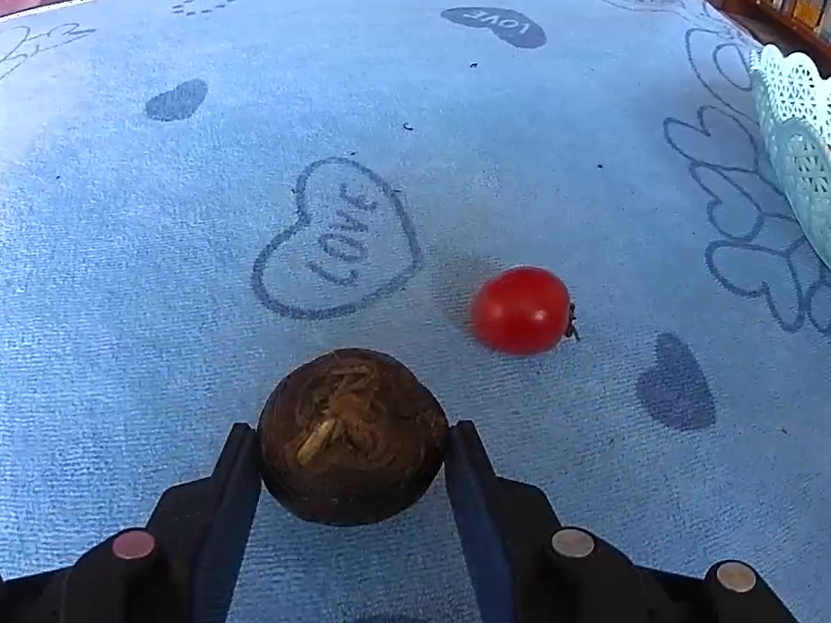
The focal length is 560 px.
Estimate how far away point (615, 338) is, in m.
0.171
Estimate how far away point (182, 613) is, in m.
0.067
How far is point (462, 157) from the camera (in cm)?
23.2
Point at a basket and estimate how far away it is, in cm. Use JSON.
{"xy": [815, 185], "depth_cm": 15.9}
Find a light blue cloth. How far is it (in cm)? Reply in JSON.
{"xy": [86, 258], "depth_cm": 18.7}
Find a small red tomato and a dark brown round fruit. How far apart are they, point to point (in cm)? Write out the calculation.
Small red tomato: pixel (521, 308), depth ≈ 15.4 cm
Dark brown round fruit: pixel (352, 436), depth ≈ 10.7 cm
Offset in the image plane ≈ 5.3 cm
Depth offset = 15.4 − 10.7 = 4.7 cm
Total distance = √(offset in the image plane² + depth offset²) = √(5.3² + 4.7²) = 7.1 cm
